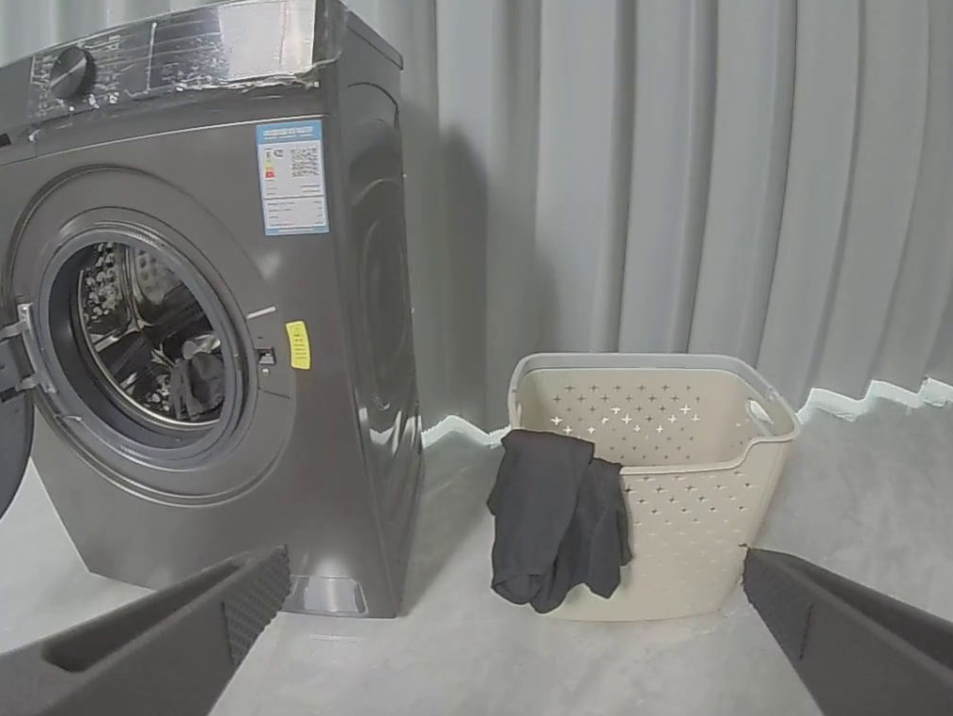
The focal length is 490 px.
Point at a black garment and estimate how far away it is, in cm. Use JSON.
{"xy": [557, 502], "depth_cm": 54.0}
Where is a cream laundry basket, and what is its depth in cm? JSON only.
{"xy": [702, 432], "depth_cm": 81.0}
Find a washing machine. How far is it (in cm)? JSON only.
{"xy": [176, 307], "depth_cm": 81.0}
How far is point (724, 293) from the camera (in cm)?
111.3
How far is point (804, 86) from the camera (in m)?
0.972
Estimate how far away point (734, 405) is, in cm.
75.8
